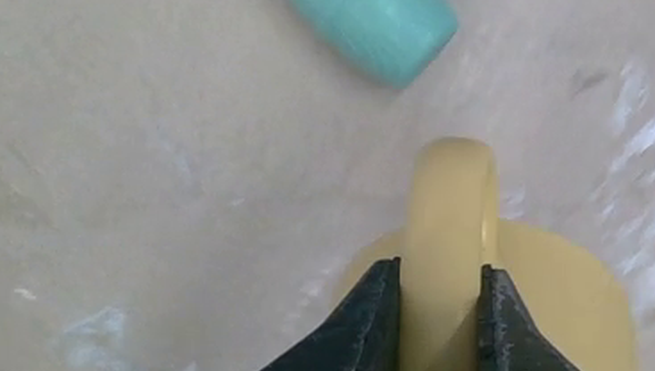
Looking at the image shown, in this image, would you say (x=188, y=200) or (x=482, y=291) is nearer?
(x=482, y=291)

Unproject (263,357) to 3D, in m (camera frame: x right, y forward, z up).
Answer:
(-0.024, 0.329, -0.070)

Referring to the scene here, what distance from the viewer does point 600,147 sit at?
0.307m

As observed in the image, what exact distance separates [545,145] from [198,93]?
5.56 inches

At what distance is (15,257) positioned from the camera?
1.089 ft

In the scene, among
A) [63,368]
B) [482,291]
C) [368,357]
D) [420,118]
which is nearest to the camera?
[368,357]

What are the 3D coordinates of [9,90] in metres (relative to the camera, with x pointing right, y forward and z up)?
(-0.120, 0.325, 0.038)

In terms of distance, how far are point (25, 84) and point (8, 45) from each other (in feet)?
0.053

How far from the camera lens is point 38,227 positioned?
33.0 cm

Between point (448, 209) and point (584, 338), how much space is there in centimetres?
5.6

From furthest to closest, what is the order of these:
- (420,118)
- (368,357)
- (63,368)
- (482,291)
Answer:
(63,368), (420,118), (482,291), (368,357)

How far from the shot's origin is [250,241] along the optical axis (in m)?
0.324

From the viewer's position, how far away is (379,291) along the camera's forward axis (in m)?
0.124

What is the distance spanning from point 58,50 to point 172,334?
120mm

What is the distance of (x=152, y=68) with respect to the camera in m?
0.319

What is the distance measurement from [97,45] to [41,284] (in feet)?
0.319

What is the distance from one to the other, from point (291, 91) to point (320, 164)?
3.1 cm

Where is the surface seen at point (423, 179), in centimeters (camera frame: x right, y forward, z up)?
(1.7, 13.2, 0.1)

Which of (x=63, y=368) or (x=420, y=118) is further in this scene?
(x=63, y=368)

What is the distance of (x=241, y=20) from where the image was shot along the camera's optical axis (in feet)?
1.030

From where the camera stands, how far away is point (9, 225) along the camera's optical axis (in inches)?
13.02

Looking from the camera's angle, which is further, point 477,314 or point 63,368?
point 63,368

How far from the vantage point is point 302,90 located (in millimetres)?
315
